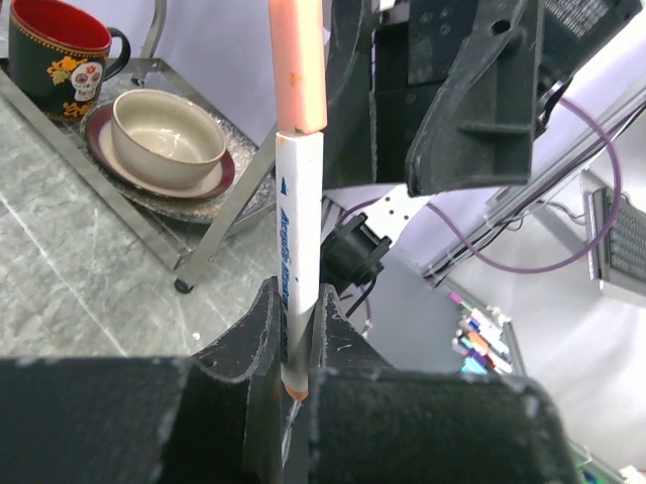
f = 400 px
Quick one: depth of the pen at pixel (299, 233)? It's roughly 105 millimetres from the lens.
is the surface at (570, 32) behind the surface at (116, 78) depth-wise nope
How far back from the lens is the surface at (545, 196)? Estimated at 751 millimetres.
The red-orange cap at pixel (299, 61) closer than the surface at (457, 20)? yep
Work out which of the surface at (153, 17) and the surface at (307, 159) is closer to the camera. The surface at (307, 159), by the look of it.
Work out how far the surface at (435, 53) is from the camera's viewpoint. Approximately 192 millimetres.
